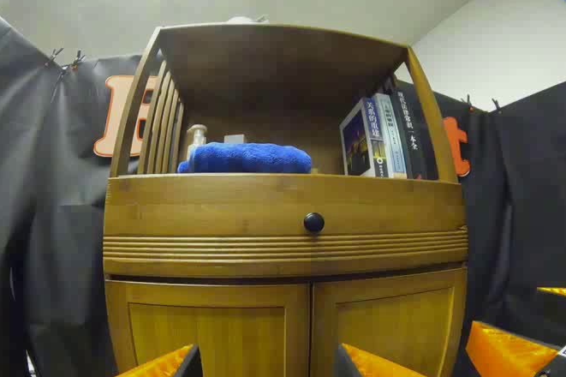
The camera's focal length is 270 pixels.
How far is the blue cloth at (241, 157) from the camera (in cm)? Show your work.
Physical span ≈ 17.1 cm
Opposite edges: (191, 157), (310, 158)
Span in the image = √((310 − 191)² + (158 − 157)²) = 119 px
Distance from the camera = focal length × physical span / span in the image = 270 × 17.1 / 119 = 38.8 cm
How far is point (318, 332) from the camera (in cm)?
32.6
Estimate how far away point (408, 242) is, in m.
0.340
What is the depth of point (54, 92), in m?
0.604
